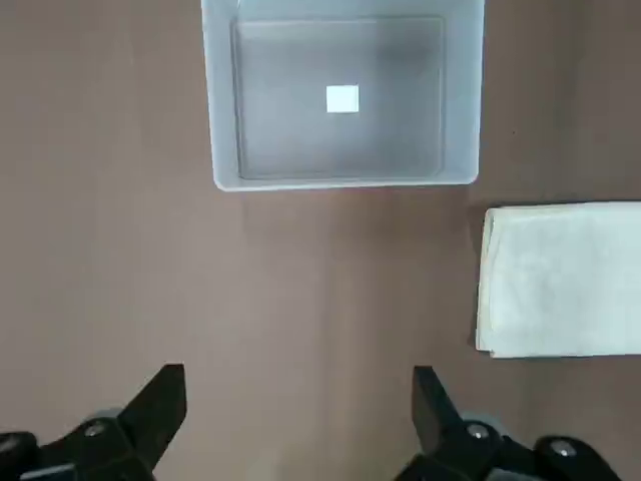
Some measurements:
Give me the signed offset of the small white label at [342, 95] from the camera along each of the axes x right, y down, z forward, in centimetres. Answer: [2.8, -21.5, 55.4]
